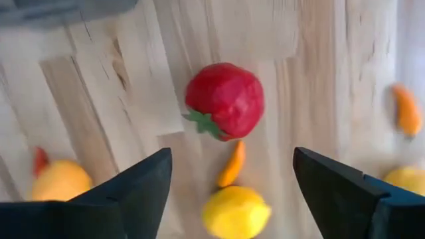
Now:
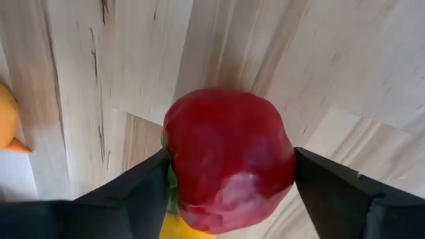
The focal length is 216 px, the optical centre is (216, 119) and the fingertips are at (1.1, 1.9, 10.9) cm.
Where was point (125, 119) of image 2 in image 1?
[156, 140]
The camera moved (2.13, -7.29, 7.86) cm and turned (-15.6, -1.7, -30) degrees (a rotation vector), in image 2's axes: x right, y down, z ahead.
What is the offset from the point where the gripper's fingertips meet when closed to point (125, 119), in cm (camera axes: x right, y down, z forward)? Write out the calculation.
Same point in image 1: (156, 140)
Lens distortion: small
Corrected for the turn = (156, 140) rotated by (15.6, 1.7, 30) degrees = (174, 51)
Shift in y = 51 - 119 = -68 px
Pixels from centre = 51 - 119 = -68 px
Depth = (focal length · move down - pixels from centre · move ahead) / shift = (216 · (-7.29) - (-68) · 7.86) / (-68) = (-1574.64 - (-534.48)) / (-68) = -1040.16 / (-68) = 15.3 cm
Right of the camera = (x - centre x) · depth / focal length = (125 - 216) · 15.3 / 216 = -6.4 cm
Down from the camera = (y - centre y) · depth / focal length = (119 - 119) · 15.3 / 216 = 0.0 cm
Offset = (right, down, depth) - fingertips = (-6.4, 0.0, 15.3) - (1.1, 1.9, 10.9) = (-7.5, -1.9, 4.4) cm
Between the fingers? no
